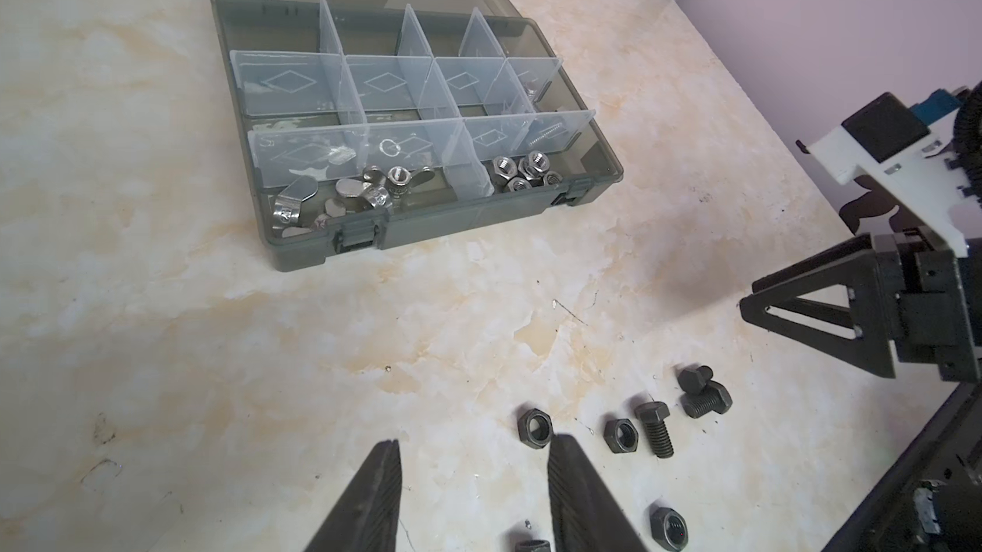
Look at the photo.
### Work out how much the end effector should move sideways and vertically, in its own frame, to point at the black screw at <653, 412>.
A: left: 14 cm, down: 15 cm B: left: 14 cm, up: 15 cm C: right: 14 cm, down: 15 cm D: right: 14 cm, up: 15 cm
C: right: 14 cm, down: 15 cm

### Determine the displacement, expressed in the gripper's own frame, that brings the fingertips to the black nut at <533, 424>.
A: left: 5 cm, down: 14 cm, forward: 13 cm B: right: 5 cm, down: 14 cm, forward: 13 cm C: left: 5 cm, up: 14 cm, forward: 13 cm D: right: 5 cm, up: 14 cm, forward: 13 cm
B: right: 5 cm, down: 14 cm, forward: 13 cm

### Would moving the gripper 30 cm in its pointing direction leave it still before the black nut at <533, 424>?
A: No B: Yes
A: No

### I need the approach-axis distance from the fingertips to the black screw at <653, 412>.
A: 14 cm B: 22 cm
A: 14 cm

